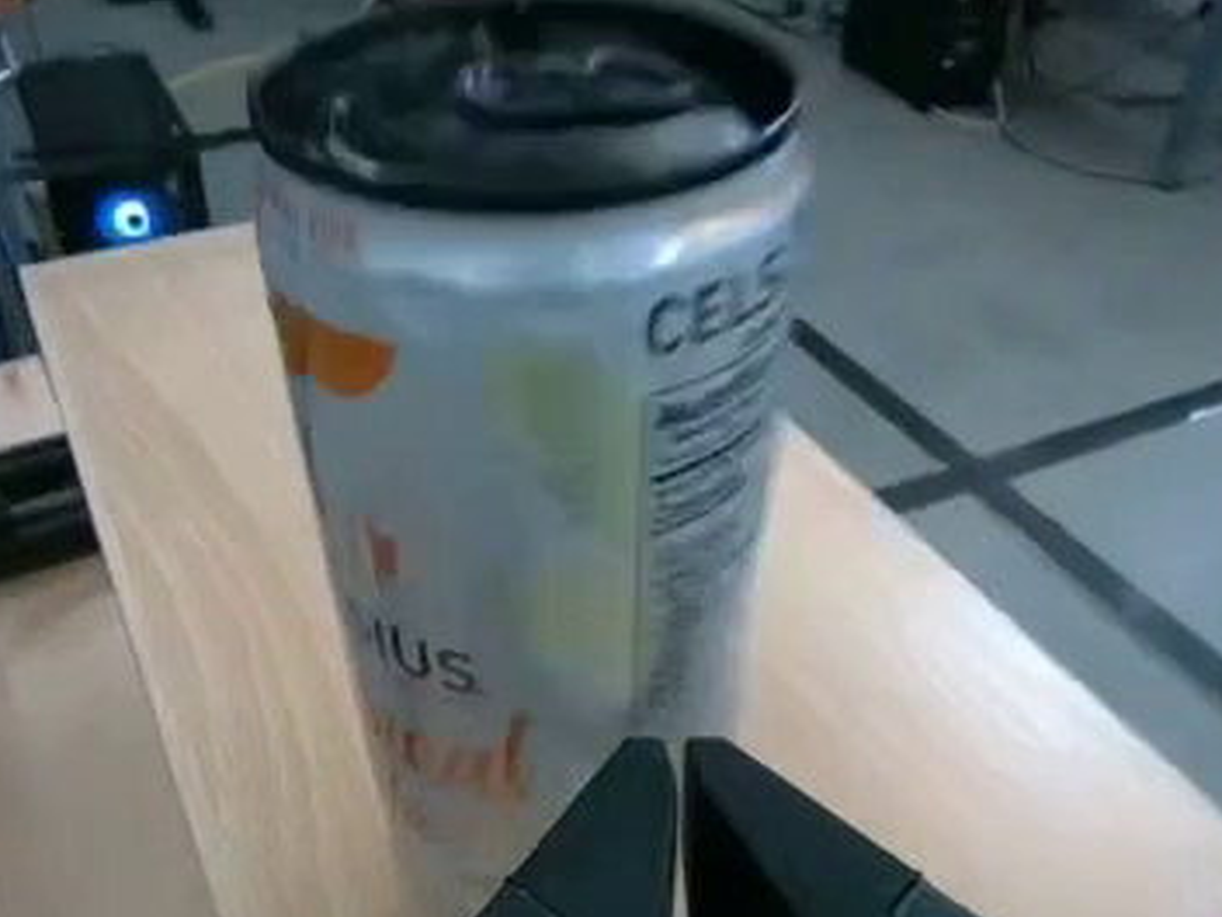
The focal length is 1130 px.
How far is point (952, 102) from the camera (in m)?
3.154
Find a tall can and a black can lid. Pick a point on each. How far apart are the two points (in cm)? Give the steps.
Tall can: at (536, 178), depth ≈ 10.4 cm
Black can lid: at (397, 88), depth ≈ 11.8 cm
Offset in the image plane ≈ 2.1 cm
Depth offset = 11.8 − 10.4 = 1.4 cm
Total distance = √(offset in the image plane² + depth offset²) = √(2.1² + 1.4²) = 2.5 cm
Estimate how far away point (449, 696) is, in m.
0.140
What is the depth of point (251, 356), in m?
0.362
